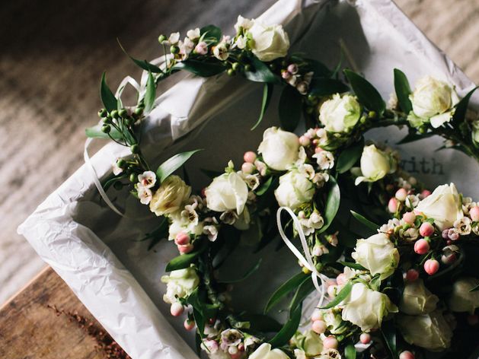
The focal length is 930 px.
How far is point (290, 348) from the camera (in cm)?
70.2
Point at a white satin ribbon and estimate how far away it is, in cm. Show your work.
Pixel: (305, 249)
Endpoints: (279, 207), (323, 302)
Size in pixels = sqrt((323 - 279)^2 + (302 - 207)^2) = 105 px
True size ≈ 7.7 cm
Depth = focal length * true size / size in pixels = 930 * 7.7 / 105 = 68.2 cm
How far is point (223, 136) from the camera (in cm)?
75.4
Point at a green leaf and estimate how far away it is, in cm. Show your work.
Pixel: (331, 203)
Endpoints: (324, 231), (335, 179)
Size in pixels = sqrt((335 - 324)^2 + (231 - 179)^2) = 53 px
True size ≈ 4.0 cm
Depth = focal length * true size / size in pixels = 930 * 4.0 / 53 = 70.2 cm
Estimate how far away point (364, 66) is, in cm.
76.6
